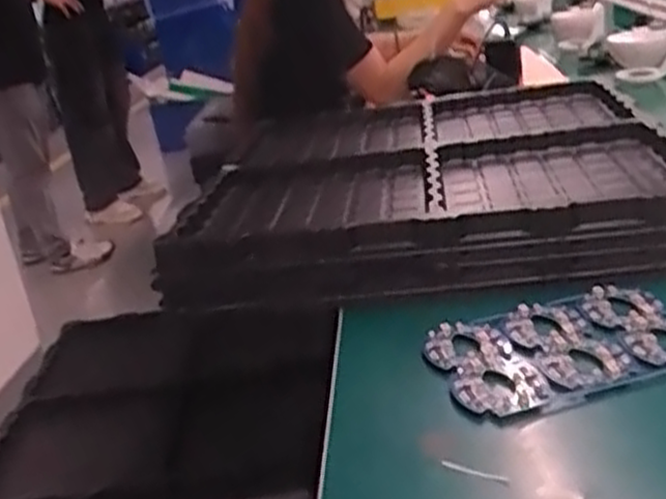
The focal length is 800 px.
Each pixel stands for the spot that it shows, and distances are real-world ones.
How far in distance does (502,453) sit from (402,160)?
53.2 cm

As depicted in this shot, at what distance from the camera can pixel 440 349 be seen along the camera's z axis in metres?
0.637

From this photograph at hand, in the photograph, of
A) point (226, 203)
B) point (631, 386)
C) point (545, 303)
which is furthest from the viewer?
point (226, 203)

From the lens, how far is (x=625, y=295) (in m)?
0.682

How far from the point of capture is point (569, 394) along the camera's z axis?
0.564m

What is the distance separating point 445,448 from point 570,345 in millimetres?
154

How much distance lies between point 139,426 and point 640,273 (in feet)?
2.753

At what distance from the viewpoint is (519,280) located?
2.384 ft

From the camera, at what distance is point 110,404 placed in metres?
1.240

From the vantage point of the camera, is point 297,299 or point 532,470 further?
point 297,299

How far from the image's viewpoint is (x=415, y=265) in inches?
28.77

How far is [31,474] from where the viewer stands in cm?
125.9

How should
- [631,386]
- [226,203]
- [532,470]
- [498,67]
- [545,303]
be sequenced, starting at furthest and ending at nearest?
[498,67], [226,203], [545,303], [631,386], [532,470]

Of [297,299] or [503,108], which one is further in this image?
[503,108]

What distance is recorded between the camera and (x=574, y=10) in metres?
2.090

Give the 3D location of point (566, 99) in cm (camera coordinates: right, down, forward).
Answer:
(36.6, -23.5, 124.2)

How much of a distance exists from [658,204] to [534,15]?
7.003 ft

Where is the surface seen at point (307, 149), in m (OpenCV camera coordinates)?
(-0.038, -0.149, 1.192)

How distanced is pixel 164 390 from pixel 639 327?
0.810 m

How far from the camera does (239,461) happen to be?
129.7 cm

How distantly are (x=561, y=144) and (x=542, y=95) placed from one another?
28.5 cm

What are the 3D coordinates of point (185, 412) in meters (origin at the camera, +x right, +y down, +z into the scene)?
(-0.230, 0.256, 1.262)

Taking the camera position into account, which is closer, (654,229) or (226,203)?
(654,229)
